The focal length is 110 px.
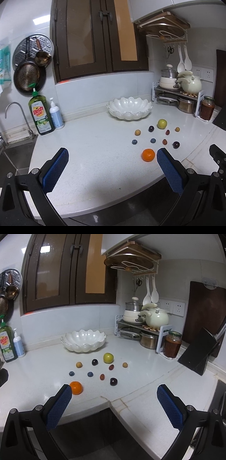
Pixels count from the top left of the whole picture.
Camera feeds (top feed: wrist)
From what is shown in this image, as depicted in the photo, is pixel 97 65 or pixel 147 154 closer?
pixel 147 154

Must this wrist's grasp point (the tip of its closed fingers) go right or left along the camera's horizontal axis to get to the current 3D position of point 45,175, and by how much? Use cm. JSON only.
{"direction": "left", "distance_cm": 5.2}

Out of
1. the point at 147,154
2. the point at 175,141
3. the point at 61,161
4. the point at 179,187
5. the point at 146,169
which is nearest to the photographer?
the point at 179,187

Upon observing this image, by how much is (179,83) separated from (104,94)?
57.3 cm

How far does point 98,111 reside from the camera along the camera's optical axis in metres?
0.741

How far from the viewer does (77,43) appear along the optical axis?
60.5cm

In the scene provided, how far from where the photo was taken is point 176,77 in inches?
26.12

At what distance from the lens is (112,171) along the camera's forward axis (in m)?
0.304

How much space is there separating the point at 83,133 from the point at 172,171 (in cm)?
49.6

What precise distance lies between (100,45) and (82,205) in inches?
33.99

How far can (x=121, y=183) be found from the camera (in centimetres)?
26.1

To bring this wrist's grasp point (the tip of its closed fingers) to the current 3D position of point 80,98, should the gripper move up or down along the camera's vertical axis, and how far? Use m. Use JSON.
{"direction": "up", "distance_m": 0.135}

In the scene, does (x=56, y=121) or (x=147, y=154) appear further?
(x=56, y=121)

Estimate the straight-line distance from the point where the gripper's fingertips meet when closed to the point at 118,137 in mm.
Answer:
352

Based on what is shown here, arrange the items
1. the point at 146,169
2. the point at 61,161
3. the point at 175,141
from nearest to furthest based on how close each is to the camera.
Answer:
the point at 61,161, the point at 146,169, the point at 175,141

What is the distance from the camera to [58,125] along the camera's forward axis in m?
0.565

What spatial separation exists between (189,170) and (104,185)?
270mm

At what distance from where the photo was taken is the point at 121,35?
2.265ft

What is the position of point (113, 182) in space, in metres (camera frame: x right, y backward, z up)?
(0.002, -0.267, -0.202)

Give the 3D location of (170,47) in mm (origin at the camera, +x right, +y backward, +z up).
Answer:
(452, -640, 530)

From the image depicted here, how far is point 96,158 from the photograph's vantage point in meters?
0.361

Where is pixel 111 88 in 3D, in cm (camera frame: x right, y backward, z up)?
(-1.3, -73.9, 17.2)

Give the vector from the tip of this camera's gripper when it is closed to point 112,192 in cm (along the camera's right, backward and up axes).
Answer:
(-0.3, -10.6, -17.6)

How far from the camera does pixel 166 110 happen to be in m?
0.694

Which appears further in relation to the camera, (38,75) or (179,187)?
(38,75)

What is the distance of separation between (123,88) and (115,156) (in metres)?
0.533

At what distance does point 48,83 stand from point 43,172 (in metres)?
0.635
